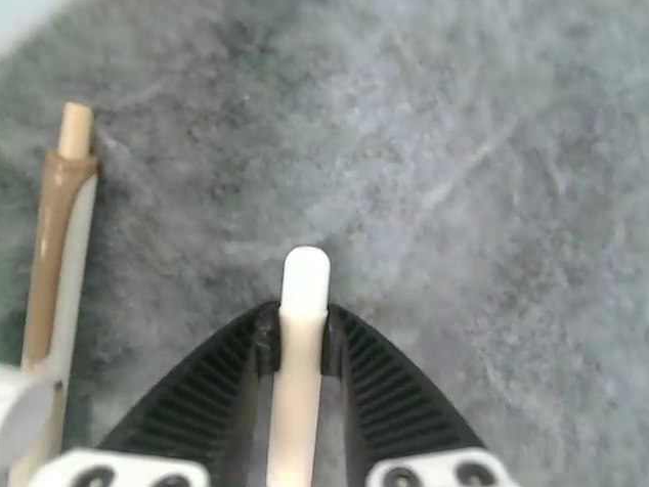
Measured in 3D, the distance from the spot at (41, 364) to the spot at (18, 382) is 0.013 metres.
The 3D distance between the spot at (409, 146) and the spot at (601, 100) comes to 0.056 metres.
The distance separating the spot at (232, 142) and the spot at (81, 204) is roughly 0.039 metres.
The photo places the spot at (18, 382) at a depth of 0.100 metres.
The spot at (409, 146) is at a depth of 0.124 metres.
From where the picture was taken, the spot at (601, 100) is about 0.127 metres away.
